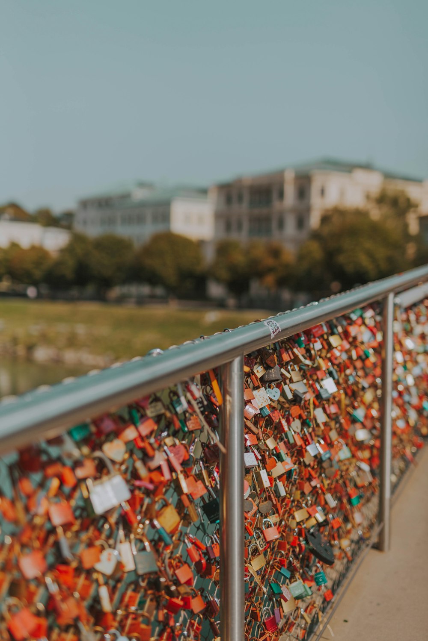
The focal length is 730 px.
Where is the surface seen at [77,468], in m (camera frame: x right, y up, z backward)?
(-0.25, -0.27, -1.31)

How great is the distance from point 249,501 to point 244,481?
0.36 feet

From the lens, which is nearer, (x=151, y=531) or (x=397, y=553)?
(x=151, y=531)

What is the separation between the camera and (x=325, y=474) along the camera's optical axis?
2.63 metres

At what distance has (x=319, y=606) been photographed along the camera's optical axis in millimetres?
2578

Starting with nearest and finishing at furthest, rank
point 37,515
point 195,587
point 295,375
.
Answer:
1. point 37,515
2. point 195,587
3. point 295,375

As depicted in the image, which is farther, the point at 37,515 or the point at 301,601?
the point at 301,601

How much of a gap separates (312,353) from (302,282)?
65742mm

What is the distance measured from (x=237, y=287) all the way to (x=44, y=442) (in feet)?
254

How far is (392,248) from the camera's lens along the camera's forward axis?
61.5 m

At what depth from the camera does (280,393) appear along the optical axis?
220cm

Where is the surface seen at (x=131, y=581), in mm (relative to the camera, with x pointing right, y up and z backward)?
(-170, -538, -1499)

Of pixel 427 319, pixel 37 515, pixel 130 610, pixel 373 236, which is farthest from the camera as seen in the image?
pixel 373 236

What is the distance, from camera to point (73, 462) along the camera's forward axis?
1.30 meters

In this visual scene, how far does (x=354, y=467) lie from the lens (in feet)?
9.92

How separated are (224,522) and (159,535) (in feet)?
0.82

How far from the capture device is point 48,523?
1263 millimetres

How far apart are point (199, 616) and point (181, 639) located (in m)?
0.12

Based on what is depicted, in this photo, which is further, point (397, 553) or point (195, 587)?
point (397, 553)

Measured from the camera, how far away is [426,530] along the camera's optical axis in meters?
3.66

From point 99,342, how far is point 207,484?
5440 centimetres

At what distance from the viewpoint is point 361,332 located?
3.03m

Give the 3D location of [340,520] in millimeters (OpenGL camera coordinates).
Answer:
(494, -783, -2844)
